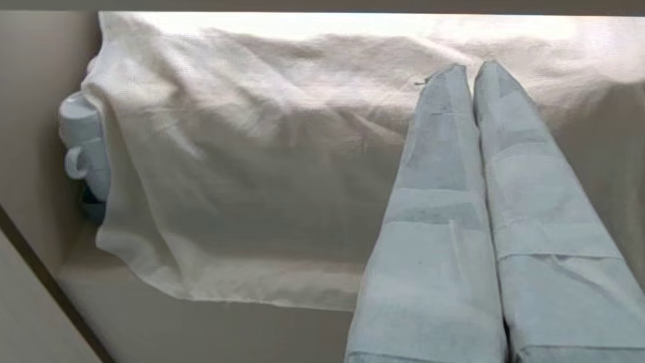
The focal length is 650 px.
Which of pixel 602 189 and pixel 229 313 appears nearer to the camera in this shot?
pixel 602 189

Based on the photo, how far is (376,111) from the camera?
72.9 cm

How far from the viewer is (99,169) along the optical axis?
0.83m

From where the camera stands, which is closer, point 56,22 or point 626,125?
point 626,125

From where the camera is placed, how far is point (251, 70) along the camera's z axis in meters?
0.78

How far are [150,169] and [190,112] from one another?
0.290ft

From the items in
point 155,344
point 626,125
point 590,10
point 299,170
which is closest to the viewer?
point 590,10

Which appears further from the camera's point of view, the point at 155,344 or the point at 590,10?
the point at 155,344

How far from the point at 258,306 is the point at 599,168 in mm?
440

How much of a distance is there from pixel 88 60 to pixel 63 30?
6.1 cm

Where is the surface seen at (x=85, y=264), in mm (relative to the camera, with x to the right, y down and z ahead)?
(-289, 100, 869)

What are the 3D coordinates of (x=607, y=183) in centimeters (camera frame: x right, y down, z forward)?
(31.3, 0.3, 68.3)

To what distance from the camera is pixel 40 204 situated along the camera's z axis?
81.2 centimetres

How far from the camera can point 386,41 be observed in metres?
0.75

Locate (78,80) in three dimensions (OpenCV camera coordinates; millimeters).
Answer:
(-296, -127, 843)

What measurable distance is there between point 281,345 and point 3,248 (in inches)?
13.92

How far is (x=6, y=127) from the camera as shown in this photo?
2.420 feet

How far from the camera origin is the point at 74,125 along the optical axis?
79.7cm

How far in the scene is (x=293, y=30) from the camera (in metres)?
0.78

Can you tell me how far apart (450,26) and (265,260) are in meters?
0.36

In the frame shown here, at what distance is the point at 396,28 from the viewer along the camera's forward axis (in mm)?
759

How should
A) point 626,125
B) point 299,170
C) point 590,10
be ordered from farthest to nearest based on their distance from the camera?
point 299,170 → point 626,125 → point 590,10

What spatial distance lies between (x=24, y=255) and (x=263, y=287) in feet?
0.89
